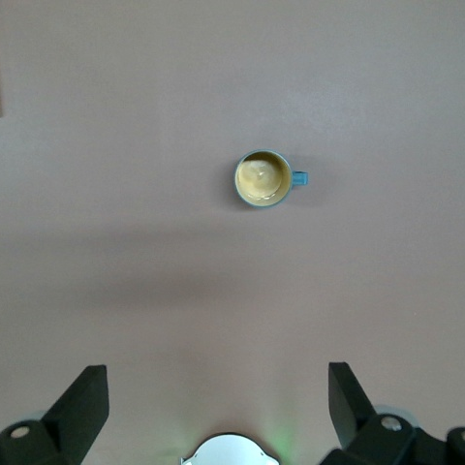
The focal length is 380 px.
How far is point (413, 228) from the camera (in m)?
0.627
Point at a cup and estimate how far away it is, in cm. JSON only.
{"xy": [264, 178], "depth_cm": 61.4}
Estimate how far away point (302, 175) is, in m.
0.603
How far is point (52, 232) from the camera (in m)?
0.637
